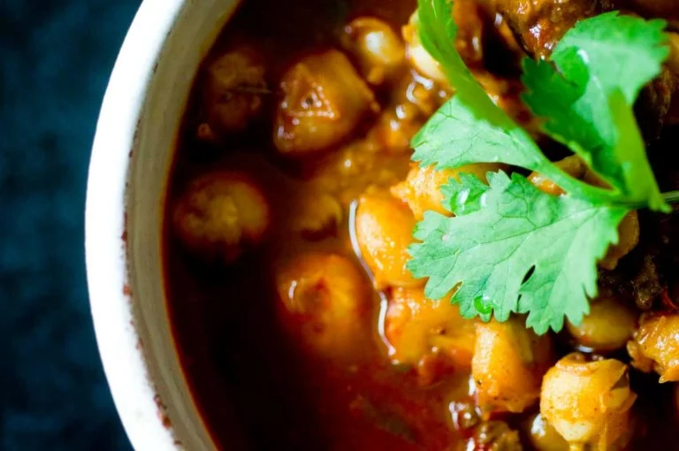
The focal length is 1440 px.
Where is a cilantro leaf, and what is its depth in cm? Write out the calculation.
Pixel: (517, 253)
Endpoints: (409, 262), (616, 240)
Span in the image = √((616 - 409)² + (262 - 240)²) = 208 px
Physical span ≈ 2.6 cm
Distance from the camera = focal length × physical span / span in the image = 1440 × 2.6 / 208 = 18.0 cm
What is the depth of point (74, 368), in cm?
23.3
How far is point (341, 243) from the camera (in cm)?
20.2
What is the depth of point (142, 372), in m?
0.187
